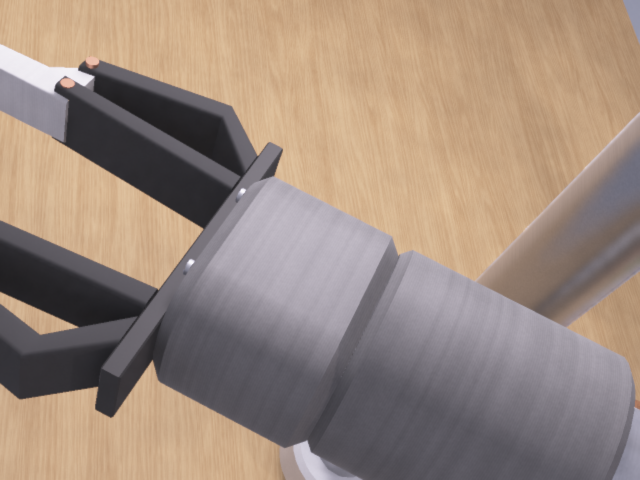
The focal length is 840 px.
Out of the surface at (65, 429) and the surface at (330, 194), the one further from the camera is the surface at (330, 194).
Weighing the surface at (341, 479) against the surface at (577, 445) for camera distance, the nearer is the surface at (577, 445).
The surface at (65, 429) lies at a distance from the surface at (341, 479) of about 193 millimeters.
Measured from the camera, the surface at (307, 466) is 587 millimeters away.
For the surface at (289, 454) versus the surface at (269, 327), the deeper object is the surface at (289, 454).
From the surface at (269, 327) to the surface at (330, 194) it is 538 millimeters.
